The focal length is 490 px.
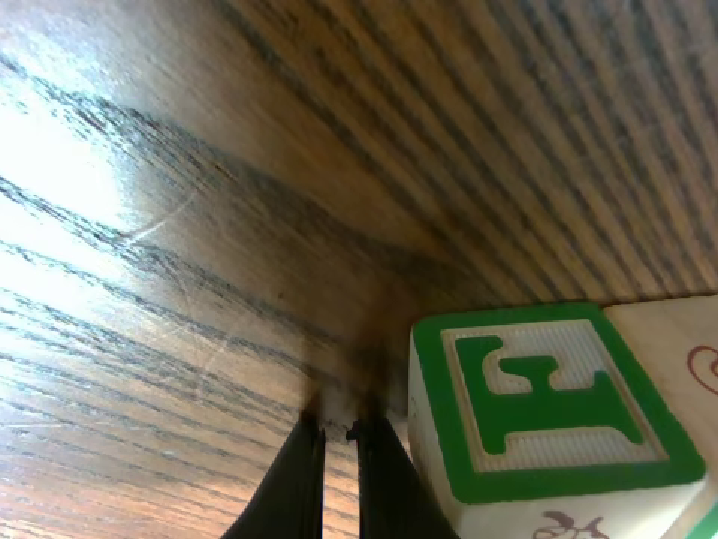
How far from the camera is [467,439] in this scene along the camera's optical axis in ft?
0.215

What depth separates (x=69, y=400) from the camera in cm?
8.3

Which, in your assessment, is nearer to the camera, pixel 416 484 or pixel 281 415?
pixel 416 484

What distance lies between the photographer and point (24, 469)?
0.096 m

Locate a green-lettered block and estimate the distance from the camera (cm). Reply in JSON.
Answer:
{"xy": [548, 403], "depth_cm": 6.9}

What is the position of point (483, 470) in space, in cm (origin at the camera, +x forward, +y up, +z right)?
(6.3, -2.6, 1.6)

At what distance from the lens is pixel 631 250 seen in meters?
0.072

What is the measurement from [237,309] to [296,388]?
22mm

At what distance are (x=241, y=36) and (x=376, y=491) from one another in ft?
0.194

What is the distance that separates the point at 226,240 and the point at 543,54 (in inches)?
1.72

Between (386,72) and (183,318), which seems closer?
(386,72)

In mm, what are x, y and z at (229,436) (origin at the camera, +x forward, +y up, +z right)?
(94, -33, -26)

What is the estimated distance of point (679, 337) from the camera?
0.076 m

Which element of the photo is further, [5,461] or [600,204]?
[5,461]

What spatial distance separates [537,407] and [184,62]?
0.062 m

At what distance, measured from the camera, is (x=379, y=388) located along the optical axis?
0.288ft

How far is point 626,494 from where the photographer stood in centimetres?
6.1

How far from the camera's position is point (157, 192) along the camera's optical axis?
5.9 cm
